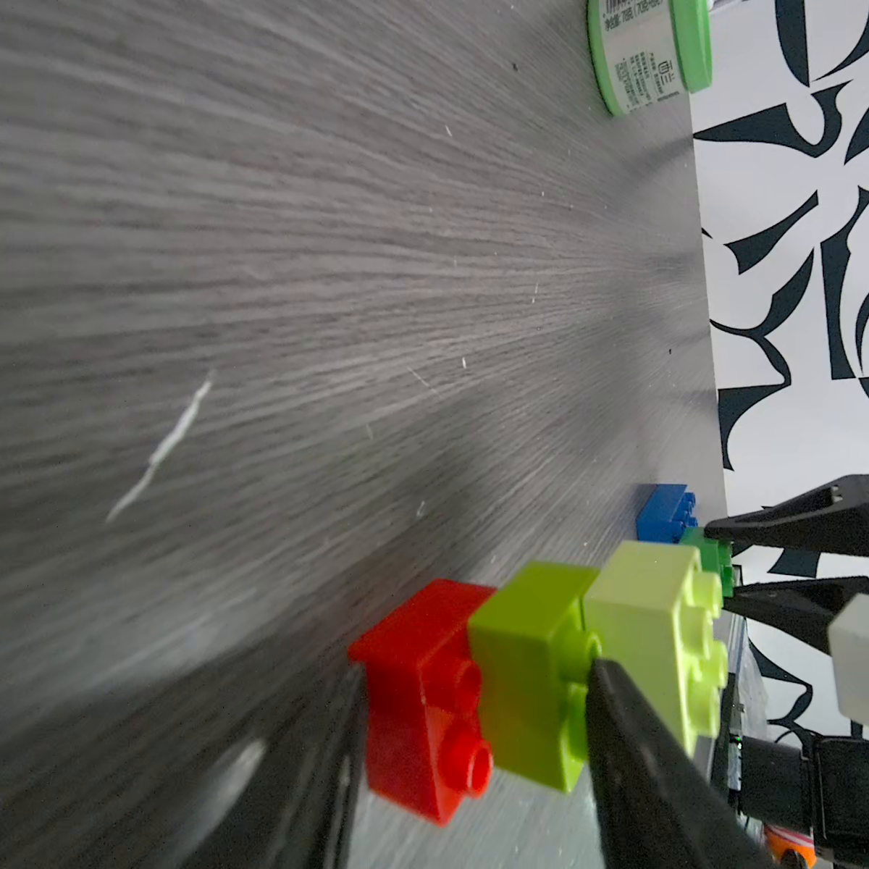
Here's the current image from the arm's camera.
Aiming the tool tip at the square green brick near (536,649) without moving forward requires 1.4 cm right and 1.5 cm up.
The square green brick near (536,649) appears at a camera distance of 8.7 cm.
